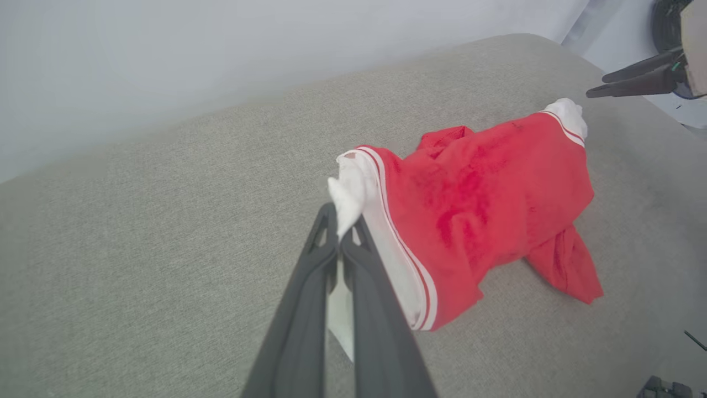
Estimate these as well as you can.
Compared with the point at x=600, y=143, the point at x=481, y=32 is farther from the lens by 38.2 centimetres.
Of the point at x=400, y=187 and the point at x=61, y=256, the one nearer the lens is the point at x=400, y=187.
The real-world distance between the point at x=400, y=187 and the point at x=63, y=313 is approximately 30.1 centimetres.
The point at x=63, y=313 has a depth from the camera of 21.3 centimetres.
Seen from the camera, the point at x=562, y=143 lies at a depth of 28.3 centimetres.
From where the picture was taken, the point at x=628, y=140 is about 37.9 centimetres away.
